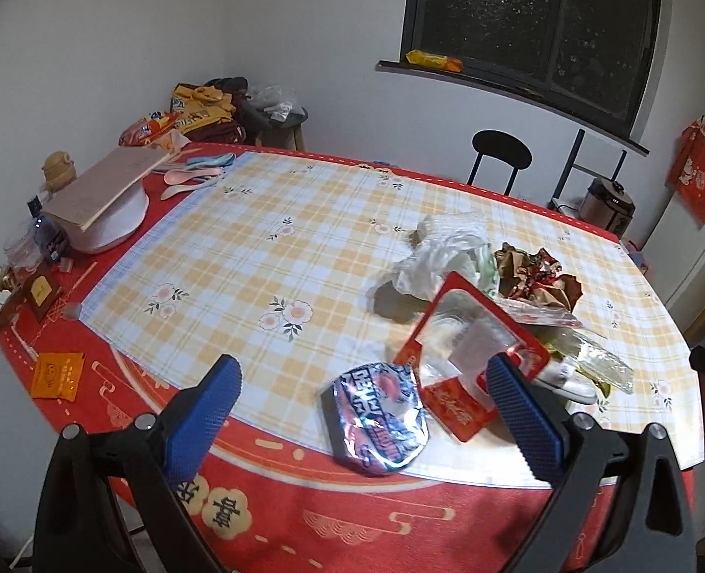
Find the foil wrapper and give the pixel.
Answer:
(380, 416)

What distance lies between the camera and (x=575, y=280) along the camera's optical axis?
1.202ft

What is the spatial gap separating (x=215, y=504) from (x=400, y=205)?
571 millimetres

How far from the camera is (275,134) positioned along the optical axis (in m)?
1.27

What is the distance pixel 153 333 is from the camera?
13.75 inches

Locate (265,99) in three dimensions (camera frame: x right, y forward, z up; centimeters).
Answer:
(-35.6, 102.3, 73.6)

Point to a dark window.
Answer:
[529,18]

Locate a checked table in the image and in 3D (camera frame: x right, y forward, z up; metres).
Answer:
[275,232], at (-0.130, 0.503, 0.090)

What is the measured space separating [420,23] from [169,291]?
1.43 m

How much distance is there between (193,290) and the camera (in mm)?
406

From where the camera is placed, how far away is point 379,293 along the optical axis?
425 millimetres

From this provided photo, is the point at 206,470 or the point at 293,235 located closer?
the point at 206,470

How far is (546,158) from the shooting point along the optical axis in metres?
1.23

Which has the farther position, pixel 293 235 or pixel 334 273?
pixel 293 235

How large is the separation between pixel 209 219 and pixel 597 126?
1739 mm

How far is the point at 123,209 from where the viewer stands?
16.90 inches

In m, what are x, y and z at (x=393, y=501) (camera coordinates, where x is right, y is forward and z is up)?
(0.037, 0.243, -0.210)

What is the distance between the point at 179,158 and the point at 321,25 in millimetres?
886

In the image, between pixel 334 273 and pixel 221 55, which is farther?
pixel 221 55

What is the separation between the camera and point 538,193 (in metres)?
1.38
